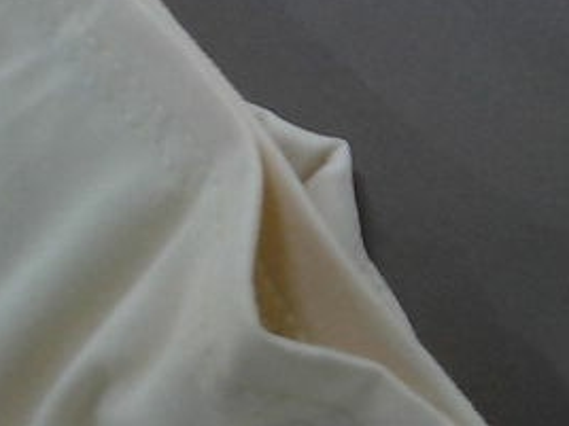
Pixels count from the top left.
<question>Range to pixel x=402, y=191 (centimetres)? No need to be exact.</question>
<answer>17 centimetres</answer>
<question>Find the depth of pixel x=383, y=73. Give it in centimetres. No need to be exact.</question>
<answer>17 centimetres</answer>
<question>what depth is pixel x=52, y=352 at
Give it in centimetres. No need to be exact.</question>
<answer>18 centimetres</answer>
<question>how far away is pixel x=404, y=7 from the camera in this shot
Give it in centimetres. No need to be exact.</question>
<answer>17 centimetres</answer>
